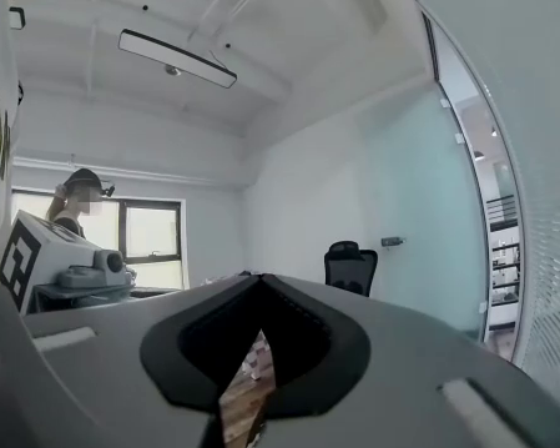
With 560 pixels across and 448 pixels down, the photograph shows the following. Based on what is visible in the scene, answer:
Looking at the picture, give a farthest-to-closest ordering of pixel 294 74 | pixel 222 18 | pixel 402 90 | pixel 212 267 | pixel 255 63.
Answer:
pixel 212 267
pixel 294 74
pixel 255 63
pixel 402 90
pixel 222 18

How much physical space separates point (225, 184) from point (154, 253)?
1631 millimetres

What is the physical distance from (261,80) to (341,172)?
170.8 centimetres

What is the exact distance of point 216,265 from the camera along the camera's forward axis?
10.078 feet

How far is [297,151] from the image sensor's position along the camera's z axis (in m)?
2.455

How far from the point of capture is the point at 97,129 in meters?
1.585

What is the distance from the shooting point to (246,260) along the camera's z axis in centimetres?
328.5

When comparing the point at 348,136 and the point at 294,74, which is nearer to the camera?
the point at 348,136

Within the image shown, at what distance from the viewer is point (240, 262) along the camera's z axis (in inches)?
133.11

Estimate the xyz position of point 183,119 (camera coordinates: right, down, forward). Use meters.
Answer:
(-1.607, -1.693, 2.508)

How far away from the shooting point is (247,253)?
3257mm

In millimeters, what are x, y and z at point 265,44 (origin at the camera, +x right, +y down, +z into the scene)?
(-152, -2264, 1669)

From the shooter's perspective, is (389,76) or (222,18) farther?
(389,76)

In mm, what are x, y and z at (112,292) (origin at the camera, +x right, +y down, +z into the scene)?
(-138, 66, 124)

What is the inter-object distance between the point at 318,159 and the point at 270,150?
997 mm

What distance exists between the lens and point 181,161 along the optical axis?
2497 millimetres

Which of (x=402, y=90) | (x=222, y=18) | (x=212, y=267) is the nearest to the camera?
(x=222, y=18)

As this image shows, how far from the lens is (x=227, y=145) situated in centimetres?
313.1

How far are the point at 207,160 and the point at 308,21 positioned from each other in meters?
2.542

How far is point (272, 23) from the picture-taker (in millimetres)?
1381

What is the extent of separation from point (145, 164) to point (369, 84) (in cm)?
298.2

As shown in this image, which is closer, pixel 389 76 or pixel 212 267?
pixel 389 76

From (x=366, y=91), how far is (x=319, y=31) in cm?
104.4
